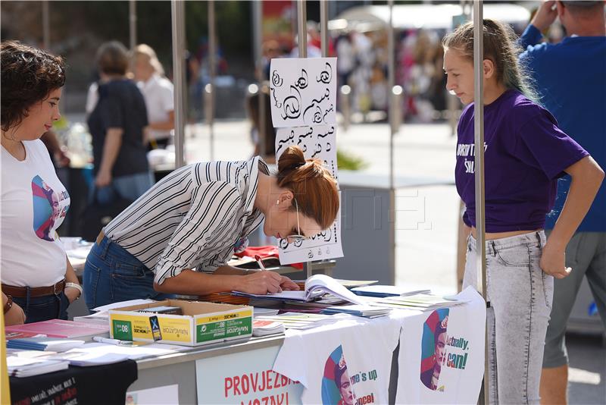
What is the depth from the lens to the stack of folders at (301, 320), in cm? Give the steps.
Edge pixels: (254, 318), (348, 318)
Actual size across the line of sight ~ 26.7 cm
Apparent size = 348 - 254 = 94 px
Focal length ~ 1510 px
Distance from the camera = focal length * actual size / apparent size = 1510 * 26.7 / 94 = 428.9 cm
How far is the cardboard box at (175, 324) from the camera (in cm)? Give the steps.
Edge pixels: (109, 316), (252, 328)
Actual size across the line of sight ~ 36.6 cm
Apparent size = sqrt((252 - 109)**2 + (328 - 316)**2) = 144 px
Distance from the camera = focal length * actual size / apparent size = 1510 * 36.6 / 144 = 383.8 cm
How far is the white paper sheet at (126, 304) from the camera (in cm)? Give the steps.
Edge pixels: (91, 310), (151, 299)
Actual size across the line of sight ~ 17.8 cm
Apparent size = sqrt((151 - 91)**2 + (310 - 299)**2) = 61 px
Distance from the camera = focal length * actual size / apparent size = 1510 * 17.8 / 61 = 440.6 cm
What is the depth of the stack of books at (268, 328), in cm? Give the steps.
Edge pixels: (252, 327), (285, 329)
Actual size across the line of sight ~ 8.6 cm
Apparent size = sqrt((285 - 252)**2 + (329 - 327)**2) = 33 px
Distance from the camera = focal length * actual size / apparent size = 1510 * 8.6 / 33 = 393.5 cm
